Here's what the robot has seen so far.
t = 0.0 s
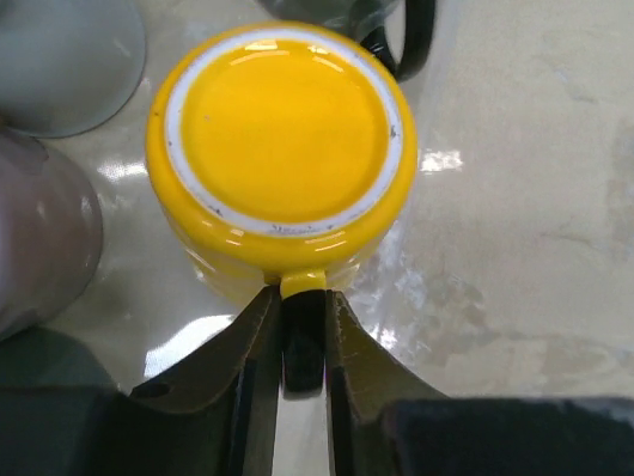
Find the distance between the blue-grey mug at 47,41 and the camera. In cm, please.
15.6 centimeters
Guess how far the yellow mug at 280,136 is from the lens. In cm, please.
13.4 centimeters
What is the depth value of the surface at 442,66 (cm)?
24.3 centimeters
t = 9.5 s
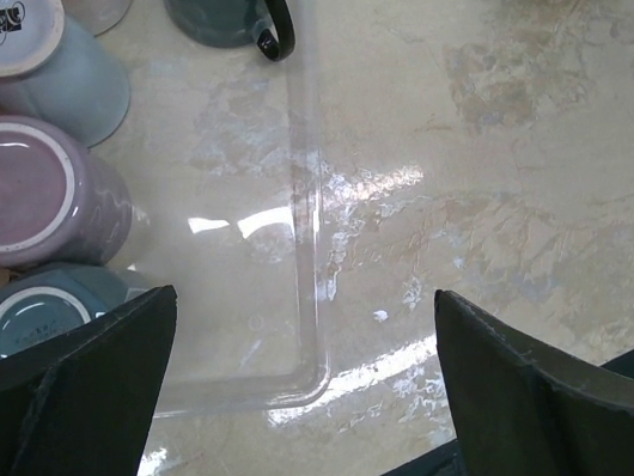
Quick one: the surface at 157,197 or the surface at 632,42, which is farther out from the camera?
the surface at 632,42
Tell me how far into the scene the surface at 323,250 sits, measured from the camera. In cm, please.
35.8 centimeters
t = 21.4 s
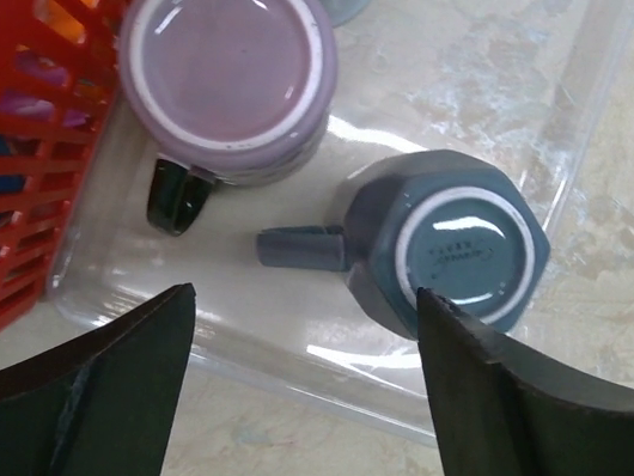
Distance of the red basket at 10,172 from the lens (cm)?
16.6 centimeters
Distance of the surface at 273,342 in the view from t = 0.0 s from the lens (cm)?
11.3 centimeters
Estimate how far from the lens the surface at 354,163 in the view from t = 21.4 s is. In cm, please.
26.2 centimeters
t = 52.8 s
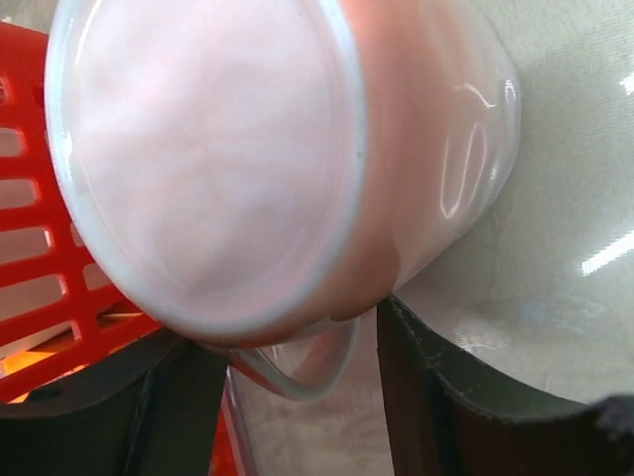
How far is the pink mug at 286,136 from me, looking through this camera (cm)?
8.1 centimeters
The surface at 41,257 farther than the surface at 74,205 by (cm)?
3.3 centimeters
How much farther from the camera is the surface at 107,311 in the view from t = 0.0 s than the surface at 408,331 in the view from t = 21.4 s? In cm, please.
6.6 centimeters
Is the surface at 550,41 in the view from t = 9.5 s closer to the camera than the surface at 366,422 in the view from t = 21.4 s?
no
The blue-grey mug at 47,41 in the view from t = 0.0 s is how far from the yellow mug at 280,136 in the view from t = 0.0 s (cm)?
9.1 centimeters
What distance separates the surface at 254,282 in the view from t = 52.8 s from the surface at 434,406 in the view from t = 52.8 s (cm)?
3.9 centimeters
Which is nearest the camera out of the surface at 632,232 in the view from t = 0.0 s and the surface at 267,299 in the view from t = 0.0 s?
the surface at 267,299 in the view from t = 0.0 s
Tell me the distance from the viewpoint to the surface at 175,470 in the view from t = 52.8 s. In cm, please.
8.7 centimeters
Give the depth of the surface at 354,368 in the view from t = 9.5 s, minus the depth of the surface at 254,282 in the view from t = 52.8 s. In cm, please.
26.2 centimeters
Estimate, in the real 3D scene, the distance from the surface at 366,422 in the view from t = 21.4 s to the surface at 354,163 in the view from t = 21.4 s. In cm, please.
15.0 centimeters
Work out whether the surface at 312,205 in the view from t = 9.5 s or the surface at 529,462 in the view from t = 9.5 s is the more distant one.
the surface at 312,205 in the view from t = 9.5 s
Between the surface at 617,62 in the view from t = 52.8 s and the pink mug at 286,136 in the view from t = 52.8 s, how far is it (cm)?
9.6 centimeters
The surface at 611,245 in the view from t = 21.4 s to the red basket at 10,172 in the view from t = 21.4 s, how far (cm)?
30.7 centimeters
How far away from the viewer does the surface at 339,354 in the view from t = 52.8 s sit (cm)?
18.0 centimeters
